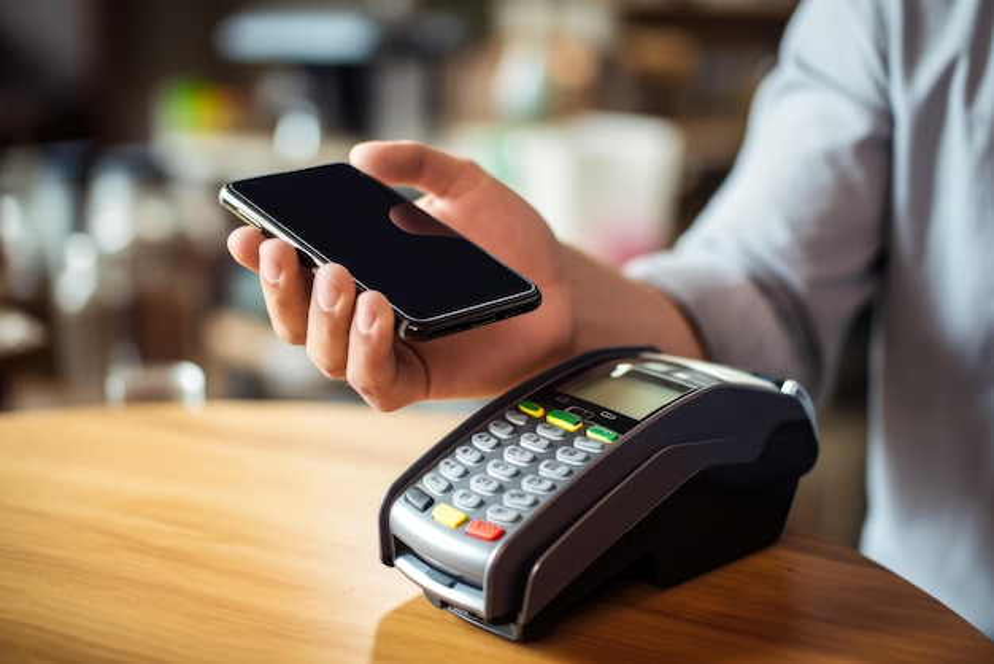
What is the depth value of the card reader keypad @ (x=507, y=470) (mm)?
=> 590
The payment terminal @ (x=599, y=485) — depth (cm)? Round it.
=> 58
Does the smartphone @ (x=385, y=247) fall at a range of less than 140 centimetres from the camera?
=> yes
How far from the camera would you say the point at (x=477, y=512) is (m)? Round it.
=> 0.57
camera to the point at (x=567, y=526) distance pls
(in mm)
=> 567
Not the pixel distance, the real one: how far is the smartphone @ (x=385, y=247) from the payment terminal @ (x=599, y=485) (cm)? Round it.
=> 14
